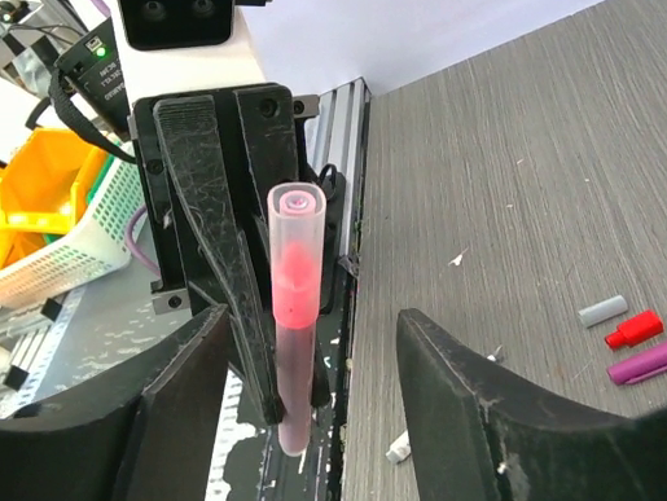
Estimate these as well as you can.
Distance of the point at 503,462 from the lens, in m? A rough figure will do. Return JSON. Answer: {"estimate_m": 0.07}
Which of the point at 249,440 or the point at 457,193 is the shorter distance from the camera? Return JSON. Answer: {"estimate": "point at 249,440"}
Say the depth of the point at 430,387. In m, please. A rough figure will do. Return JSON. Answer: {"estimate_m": 0.11}
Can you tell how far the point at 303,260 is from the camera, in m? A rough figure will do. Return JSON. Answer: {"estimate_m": 0.12}
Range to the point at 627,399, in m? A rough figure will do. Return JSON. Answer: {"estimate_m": 0.32}
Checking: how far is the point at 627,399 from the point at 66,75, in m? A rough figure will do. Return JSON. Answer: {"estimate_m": 0.37}
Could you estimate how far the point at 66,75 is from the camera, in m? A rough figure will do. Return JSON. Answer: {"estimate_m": 0.26}
